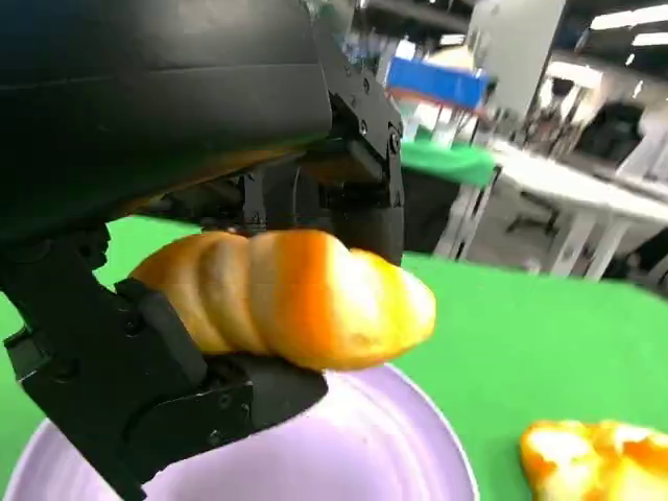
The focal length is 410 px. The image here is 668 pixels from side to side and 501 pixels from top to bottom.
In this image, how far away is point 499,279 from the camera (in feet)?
1.636

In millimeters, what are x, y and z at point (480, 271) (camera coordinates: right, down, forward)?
(174, 25, 507)

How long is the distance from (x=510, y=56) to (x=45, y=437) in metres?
1.465

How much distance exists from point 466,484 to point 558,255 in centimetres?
104.5

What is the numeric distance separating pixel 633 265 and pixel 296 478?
325.5cm

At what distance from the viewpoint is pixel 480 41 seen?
1.432 m

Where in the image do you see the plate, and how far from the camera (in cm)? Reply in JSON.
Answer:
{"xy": [365, 454], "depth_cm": 22.1}

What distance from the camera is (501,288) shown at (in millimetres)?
476

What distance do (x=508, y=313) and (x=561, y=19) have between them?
1093 mm

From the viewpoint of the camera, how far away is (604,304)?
0.494 m

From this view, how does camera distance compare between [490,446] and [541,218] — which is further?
[541,218]

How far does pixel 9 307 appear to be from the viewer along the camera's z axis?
0.274 meters

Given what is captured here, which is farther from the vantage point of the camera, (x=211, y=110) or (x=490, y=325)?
(x=490, y=325)

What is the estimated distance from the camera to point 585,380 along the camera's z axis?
0.334 meters

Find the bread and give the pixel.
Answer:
(304, 297)

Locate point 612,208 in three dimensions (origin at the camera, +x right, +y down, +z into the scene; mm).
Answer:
(667, -108, 997)

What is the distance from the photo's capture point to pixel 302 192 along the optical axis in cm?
88.8

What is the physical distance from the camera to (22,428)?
19.6cm

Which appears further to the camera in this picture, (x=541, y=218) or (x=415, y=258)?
(x=541, y=218)
